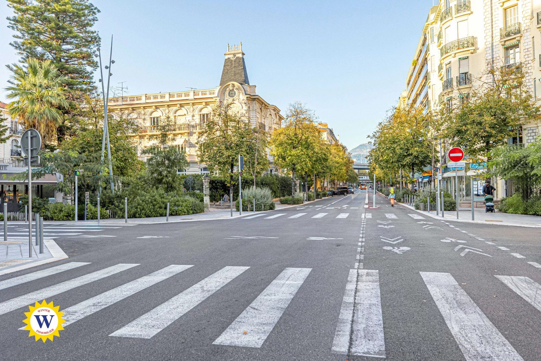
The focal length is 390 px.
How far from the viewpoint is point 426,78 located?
52.4m

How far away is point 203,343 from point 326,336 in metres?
1.16

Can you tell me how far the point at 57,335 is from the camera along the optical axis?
3914 millimetres

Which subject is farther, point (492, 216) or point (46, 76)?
point (46, 76)

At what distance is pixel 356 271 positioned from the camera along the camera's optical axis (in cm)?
671

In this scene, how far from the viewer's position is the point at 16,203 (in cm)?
2303

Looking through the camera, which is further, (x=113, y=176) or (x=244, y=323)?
(x=113, y=176)

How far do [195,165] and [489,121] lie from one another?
36.3m

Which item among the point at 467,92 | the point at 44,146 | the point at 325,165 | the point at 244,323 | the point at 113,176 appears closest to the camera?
the point at 244,323

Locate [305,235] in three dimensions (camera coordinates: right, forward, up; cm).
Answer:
(106, 1186, -167)

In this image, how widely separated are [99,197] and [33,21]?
802 inches

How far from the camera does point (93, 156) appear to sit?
24094mm

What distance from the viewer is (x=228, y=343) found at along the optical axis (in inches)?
143

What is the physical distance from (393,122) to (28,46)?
107ft

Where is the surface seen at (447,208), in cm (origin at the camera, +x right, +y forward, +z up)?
(1109, 2472, -178)

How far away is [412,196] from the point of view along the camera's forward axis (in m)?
33.5

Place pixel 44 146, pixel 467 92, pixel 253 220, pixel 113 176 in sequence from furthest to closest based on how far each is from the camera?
1. pixel 467 92
2. pixel 44 146
3. pixel 113 176
4. pixel 253 220

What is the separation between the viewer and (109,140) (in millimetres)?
28062

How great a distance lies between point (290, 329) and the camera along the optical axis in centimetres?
394

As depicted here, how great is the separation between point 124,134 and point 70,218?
11.3 metres

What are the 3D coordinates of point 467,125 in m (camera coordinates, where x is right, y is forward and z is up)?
(12.33, 24.64, 3.44)

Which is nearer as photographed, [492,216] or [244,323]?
[244,323]

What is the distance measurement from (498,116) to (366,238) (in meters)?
18.3
